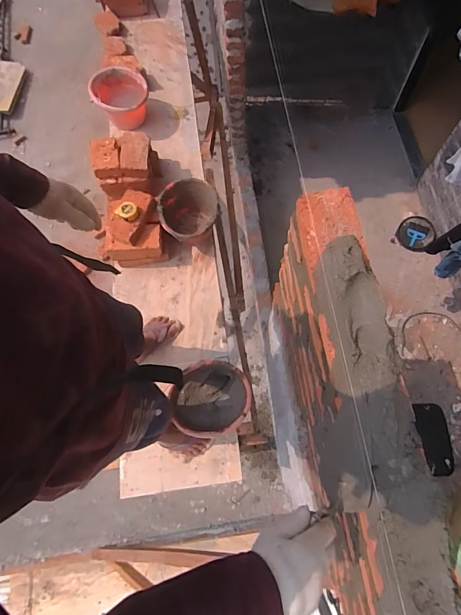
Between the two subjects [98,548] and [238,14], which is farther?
[98,548]

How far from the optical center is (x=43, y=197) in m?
0.546

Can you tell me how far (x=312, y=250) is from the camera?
0.607 meters

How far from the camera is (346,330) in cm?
52.5

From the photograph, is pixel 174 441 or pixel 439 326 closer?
pixel 174 441

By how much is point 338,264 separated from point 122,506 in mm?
2376

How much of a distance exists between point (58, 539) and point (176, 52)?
2824 millimetres

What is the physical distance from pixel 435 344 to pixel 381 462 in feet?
7.562

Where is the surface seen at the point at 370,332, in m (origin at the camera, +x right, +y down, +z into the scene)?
(0.216, 0.036, 0.525)

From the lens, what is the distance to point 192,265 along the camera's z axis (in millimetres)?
1420

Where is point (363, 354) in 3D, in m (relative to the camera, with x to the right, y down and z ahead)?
(0.205, 0.070, 0.528)

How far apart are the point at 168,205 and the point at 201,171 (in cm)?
29.0

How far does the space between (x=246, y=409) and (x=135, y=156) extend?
102.1cm

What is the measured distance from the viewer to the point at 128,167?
1.326 metres

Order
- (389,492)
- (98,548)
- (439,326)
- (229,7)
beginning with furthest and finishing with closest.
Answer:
(439,326) → (98,548) → (229,7) → (389,492)

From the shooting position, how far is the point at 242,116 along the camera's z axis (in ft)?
7.731

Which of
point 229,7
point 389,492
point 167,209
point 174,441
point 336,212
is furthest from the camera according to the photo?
point 229,7

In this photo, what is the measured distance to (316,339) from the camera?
646mm

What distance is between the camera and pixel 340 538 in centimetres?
70.2

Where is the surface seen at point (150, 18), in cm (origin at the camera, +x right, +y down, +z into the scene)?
(-41.6, -152.7, 179.8)

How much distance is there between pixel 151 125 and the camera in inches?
65.10

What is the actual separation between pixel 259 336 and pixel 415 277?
124.7 cm
